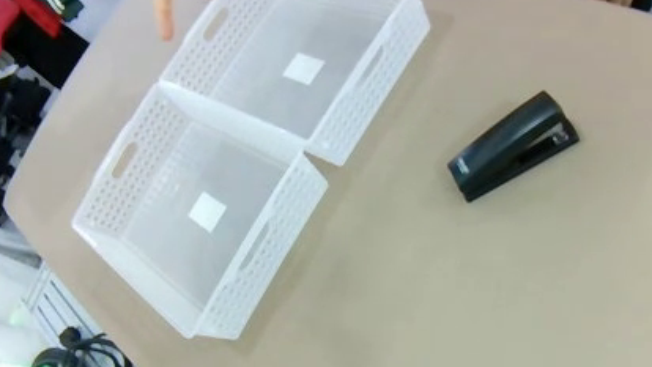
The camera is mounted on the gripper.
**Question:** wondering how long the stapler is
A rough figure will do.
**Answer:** 11 centimeters

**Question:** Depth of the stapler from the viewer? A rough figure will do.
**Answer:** 48 centimeters

